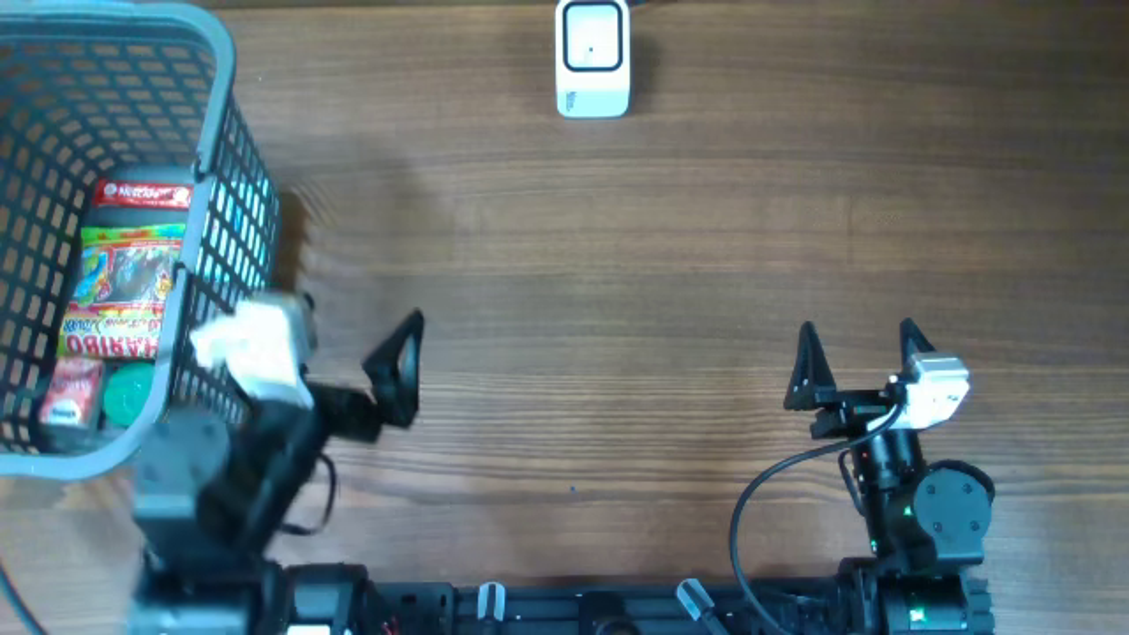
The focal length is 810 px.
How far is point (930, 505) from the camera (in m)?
0.586
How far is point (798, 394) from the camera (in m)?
0.722
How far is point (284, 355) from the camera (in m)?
0.568
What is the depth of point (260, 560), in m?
0.497
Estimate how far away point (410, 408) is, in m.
0.586
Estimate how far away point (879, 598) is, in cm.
63.8
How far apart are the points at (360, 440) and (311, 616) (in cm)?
19.5
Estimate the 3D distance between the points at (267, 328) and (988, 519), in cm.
54.9
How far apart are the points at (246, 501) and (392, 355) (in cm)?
13.4
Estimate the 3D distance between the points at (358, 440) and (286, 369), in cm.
7.4
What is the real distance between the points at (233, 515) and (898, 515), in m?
0.475
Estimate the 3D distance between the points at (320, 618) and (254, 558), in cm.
20.7
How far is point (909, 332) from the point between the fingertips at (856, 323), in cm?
4.9
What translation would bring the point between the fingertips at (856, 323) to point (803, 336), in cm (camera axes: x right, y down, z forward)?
-5.2, 1.1, -0.9
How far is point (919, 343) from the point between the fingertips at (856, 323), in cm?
5.7
